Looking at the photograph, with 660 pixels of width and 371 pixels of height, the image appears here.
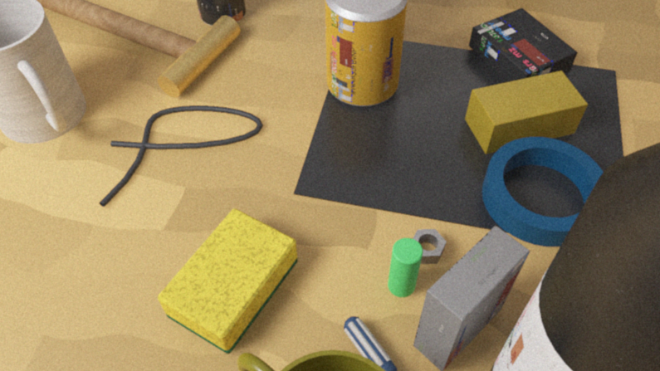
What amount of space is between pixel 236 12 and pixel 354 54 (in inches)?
7.61

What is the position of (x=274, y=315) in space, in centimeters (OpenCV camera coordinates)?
(-4.3, 10.1, 46.1)

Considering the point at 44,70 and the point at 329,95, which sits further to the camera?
the point at 329,95

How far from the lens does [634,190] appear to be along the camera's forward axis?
21.9 cm

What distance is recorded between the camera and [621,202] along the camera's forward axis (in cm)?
22.2

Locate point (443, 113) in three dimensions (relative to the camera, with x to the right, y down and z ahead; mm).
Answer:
(113, -72, 589)

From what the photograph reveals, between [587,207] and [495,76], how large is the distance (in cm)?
40.4

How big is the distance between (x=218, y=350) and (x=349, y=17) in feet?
0.965

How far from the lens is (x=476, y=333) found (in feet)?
1.435

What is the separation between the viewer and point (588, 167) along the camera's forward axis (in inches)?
20.24

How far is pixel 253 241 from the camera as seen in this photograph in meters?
0.464

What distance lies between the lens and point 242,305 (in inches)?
16.94

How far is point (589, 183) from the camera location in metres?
0.509

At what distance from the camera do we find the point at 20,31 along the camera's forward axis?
565 millimetres

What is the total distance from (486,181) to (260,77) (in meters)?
0.263

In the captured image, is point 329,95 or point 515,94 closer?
point 515,94

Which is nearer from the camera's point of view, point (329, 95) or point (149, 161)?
point (149, 161)

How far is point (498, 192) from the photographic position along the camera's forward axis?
49.8 cm

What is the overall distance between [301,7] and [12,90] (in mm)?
329

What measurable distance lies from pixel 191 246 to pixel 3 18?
281 millimetres

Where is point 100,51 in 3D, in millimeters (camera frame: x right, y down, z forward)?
(-252, -147, 654)
